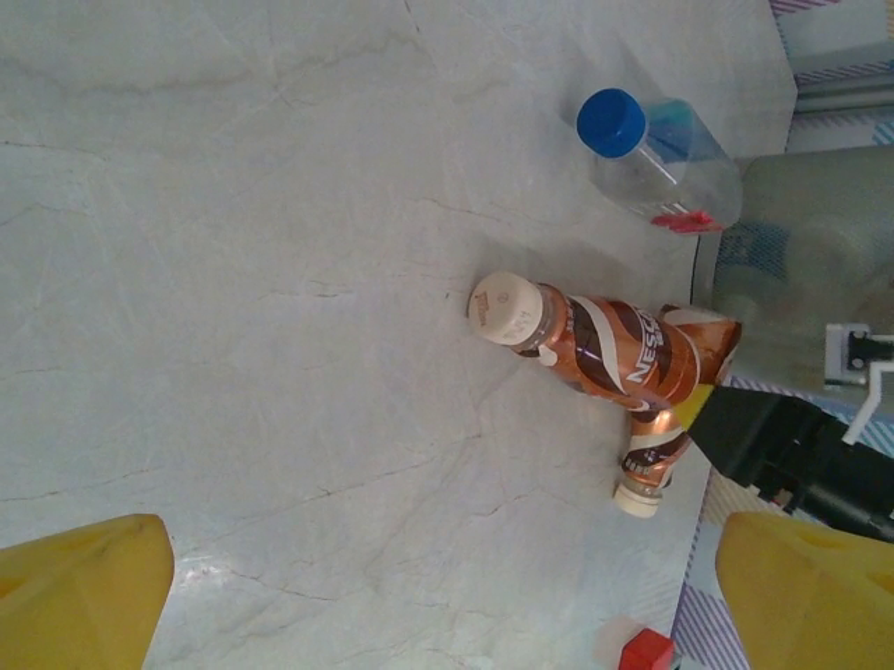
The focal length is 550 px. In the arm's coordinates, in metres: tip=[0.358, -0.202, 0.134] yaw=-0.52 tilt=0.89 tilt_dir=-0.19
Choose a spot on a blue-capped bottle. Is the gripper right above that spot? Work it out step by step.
Blue-capped bottle: pixel (662, 166)
Where the gripper would land: (159, 406)
Gap right in the picture ≈ 0.246 m
Gap up in the picture ≈ 0.083 m
Picture right, in the arm's axes = (cos(yaw), sin(yaw)) = (cos(-0.52), sin(-0.52)) = (0.868, -0.497)
Picture up, in the arm's axes = (-sin(yaw), cos(yaw)) = (0.497, 0.868)
Move = gap right × picture right + gap up × picture up = 0.246 × (0.868, -0.497) + 0.083 × (0.497, 0.868) = (0.255, -0.050) m
Goal = tip + move = (0.358, -0.202) + (0.255, -0.050) = (0.613, -0.252) m
Length of the move = √(0.255² + (-0.050)²) = 0.260 m
Lined up (within 0.02 m)? 0.260 ≥ 0.02, so no
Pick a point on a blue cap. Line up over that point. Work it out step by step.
Blue cap: pixel (609, 117)
Where the gripper would land: (159, 406)
Gap right in the picture ≈ 0.210 m
Gap up in the picture ≈ 0.105 m
Picture right, in the arm's axes = (cos(yaw), sin(yaw)) = (cos(-0.52), sin(-0.52)) = (0.868, -0.497)
Picture up, in the arm's axes = (-sin(yaw), cos(yaw)) = (0.497, 0.868)
Move = gap right × picture right + gap up × picture up = 0.210 × (0.868, -0.497) + 0.105 × (0.497, 0.868) = (0.234, -0.013) m
Goal = tip + move = (0.358, -0.202) + (0.234, -0.013) = (0.592, -0.215) m
Length of the move = √(0.234² + (-0.013)²) = 0.234 m
Lined up already (within 0.02 m)? 0.234 ≥ 0.02, so no
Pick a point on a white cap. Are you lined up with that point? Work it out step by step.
White cap: pixel (504, 303)
Where the gripper would land: (159, 406)
Gap right in the picture ≈ 0.139 m
Gap up in the picture ≈ 0.019 m
Picture right, in the arm's axes = (cos(yaw), sin(yaw)) = (cos(-0.52), sin(-0.52)) = (0.868, -0.497)
Picture up, in the arm's axes = (-sin(yaw), cos(yaw)) = (0.497, 0.868)
Move = gap right × picture right + gap up × picture up = 0.139 × (0.868, -0.497) + 0.019 × (0.497, 0.868) = (0.130, -0.053) m
Goal = tip + move = (0.358, -0.202) + (0.130, -0.053) = (0.488, -0.255) m
Length of the move = √(0.130² + (-0.053)²) = 0.140 m
Lined up (within 0.02 m)? 0.140 ≥ 0.02, so no
